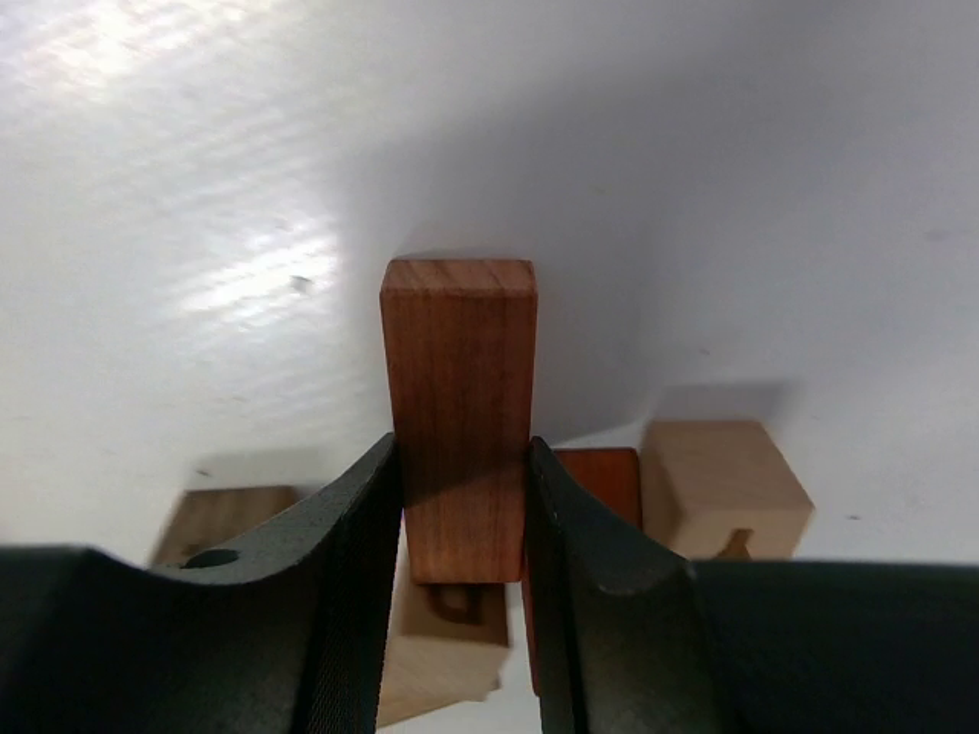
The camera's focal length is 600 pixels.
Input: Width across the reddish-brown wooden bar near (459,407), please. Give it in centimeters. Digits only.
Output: 2.9
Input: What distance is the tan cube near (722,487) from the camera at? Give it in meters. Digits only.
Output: 0.129
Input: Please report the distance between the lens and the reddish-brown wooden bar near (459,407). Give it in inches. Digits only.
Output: 5.0
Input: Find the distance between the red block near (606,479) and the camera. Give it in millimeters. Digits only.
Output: 151
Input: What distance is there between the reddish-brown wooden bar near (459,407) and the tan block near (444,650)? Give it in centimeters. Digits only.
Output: 7.2
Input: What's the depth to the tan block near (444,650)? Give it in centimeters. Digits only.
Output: 15.5
